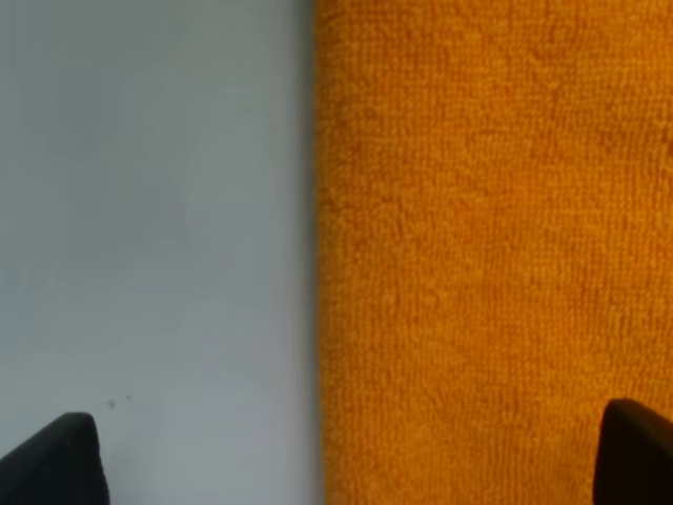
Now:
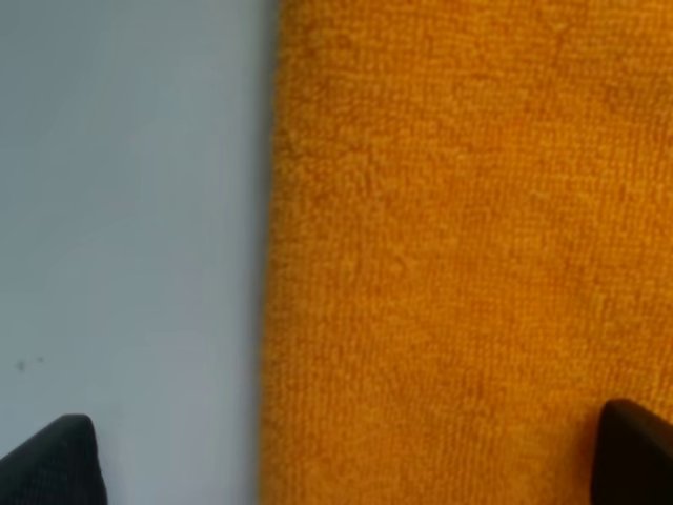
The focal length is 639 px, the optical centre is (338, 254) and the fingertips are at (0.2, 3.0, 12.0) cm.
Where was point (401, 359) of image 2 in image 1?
[442, 380]
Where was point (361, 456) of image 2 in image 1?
[414, 470]
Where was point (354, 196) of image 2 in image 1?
[389, 240]
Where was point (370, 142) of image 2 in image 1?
[399, 193]
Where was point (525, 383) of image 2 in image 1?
[556, 397]
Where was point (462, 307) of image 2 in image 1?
[492, 331]
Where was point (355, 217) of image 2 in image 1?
[391, 258]
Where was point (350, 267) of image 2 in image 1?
[390, 301]
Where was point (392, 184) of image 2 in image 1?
[421, 228]
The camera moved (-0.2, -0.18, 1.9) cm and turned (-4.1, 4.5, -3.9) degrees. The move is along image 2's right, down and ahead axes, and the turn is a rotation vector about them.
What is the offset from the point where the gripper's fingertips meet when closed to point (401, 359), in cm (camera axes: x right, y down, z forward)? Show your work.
Match in image 1: (442, 380)
Lens distortion: small
Corrected for the turn = (442, 380) rotated by (4.1, -4.5, 3.9) degrees = (383, 337)
Shift in y = 337 − 359 = -22 px
Pixels from centre = 337 − 254 = 83 px
Depth = (focal length × move down − pixels from centre × move ahead) ÷ shift = (639 × (-0.18) − 83 × 1.9) ÷ (-22) = (-115.02 − 157.7) ÷ (-22) = -272.72 ÷ (-22) = 12.4 cm
Right of the camera = (x − centre x) × depth ÷ focal length = (401 − 338) × 12.4 ÷ 639 = 1.2 cm
Down from the camera = (y − centre y) × depth ÷ focal length = (359 − 254) × 12.4 ÷ 639 = 2.0 cm
Offset = (right, down, depth) − fingertips = (1.2, 2.0, 12.4) − (0.2, 3.0, 12.0) = (1.0, -1.0, 0.4) cm
Between the fingers? maybe
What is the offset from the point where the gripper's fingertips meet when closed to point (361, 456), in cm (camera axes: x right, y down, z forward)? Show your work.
Match in image 1: (414, 470)
Lens distortion: small
Corrected for the turn = (414, 470) rotated by (4.1, -4.5, 3.9) degrees = (350, 422)
Shift in y = 422 − 456 = -34 px
Pixels from centre = 422 − 254 = 168 px
Depth = (focal length × move down − pixels from centre × move ahead) ÷ shift = (639 × (-0.18) − 168 × 1.9) ÷ (-34) = (-115.02 − 319.2) ÷ (-34) = -434.22 ÷ (-34) = 12.8 cm
Right of the camera = (x − centre x) × depth ÷ focal length = (361 − 338) × 12.8 ÷ 639 = 0.5 cm
Down from the camera = (y − centre y) × depth ÷ focal length = (456 − 254) × 12.8 ÷ 639 = 4.0 cm
Offset = (right, down, depth) − fingertips = (0.5, 4.0, 12.8) − (0.2, 3.0, 12.0) = (0.3, 1.0, 0.8) cm
Between the fingers? maybe
